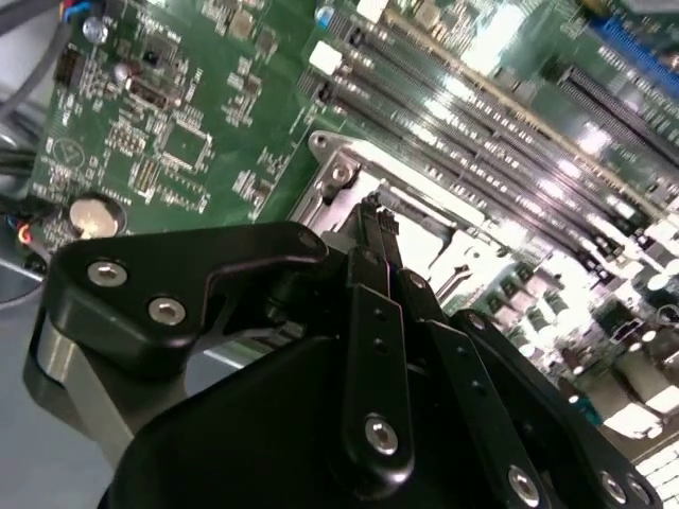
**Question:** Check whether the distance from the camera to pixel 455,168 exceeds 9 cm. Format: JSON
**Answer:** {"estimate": true}

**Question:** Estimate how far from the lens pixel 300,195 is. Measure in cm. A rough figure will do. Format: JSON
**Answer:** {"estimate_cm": 18}

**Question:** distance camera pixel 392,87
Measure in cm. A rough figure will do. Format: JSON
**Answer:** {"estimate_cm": 15}

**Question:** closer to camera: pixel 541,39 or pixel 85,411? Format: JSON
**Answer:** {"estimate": "pixel 85,411"}

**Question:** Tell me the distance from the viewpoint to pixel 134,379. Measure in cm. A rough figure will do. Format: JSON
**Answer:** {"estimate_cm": 7}

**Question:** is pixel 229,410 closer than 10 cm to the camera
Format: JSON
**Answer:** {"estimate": true}

